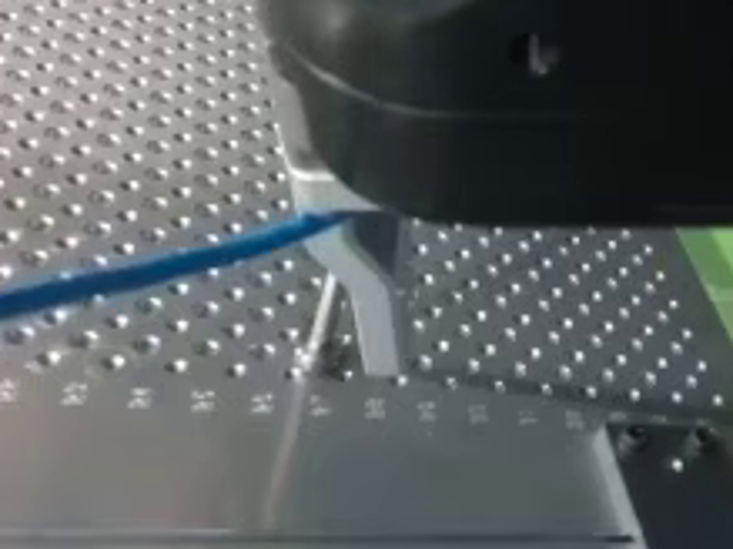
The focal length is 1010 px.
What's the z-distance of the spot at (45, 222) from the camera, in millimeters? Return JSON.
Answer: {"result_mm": 411}
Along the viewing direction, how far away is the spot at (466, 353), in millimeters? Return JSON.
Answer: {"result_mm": 404}
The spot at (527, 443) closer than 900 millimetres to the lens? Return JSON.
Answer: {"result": true}
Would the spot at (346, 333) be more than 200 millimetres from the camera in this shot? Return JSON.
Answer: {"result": true}
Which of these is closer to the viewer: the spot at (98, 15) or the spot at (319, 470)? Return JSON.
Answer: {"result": "spot at (319, 470)"}
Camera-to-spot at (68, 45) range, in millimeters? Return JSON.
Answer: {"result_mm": 507}
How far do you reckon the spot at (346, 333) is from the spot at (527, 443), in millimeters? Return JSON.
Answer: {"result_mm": 82}
